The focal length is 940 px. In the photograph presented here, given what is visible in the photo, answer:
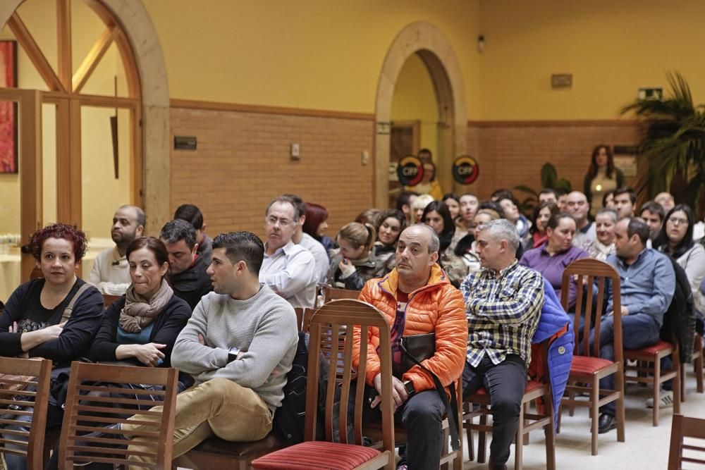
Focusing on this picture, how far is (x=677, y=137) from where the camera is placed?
41.9ft

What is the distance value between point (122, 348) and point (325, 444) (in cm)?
107

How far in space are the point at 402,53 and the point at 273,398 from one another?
933cm

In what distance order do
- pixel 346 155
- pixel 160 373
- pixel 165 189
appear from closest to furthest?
1. pixel 160 373
2. pixel 165 189
3. pixel 346 155

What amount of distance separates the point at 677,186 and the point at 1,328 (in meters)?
10.8

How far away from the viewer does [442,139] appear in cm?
1439

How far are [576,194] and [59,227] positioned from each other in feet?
18.3

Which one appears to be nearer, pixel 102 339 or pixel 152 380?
pixel 152 380

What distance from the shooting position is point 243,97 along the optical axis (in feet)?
32.4

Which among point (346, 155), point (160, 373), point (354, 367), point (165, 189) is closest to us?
point (160, 373)

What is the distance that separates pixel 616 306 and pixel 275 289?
2050mm

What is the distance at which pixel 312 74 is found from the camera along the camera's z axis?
1093 cm

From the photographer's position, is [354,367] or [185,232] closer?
[354,367]

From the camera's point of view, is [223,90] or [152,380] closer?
[152,380]

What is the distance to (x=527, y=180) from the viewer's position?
1477cm

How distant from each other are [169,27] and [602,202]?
638 cm

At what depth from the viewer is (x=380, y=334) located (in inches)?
146

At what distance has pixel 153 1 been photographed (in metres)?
8.66

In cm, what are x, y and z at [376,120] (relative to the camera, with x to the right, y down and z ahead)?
(32, -150, 1224)

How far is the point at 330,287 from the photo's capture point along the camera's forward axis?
578 cm

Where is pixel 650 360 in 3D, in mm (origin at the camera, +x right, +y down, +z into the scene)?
(1926, 811, 6074)

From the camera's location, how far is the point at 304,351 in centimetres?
406

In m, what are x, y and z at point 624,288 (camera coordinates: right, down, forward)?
(1.83, 0.36, 6.32)
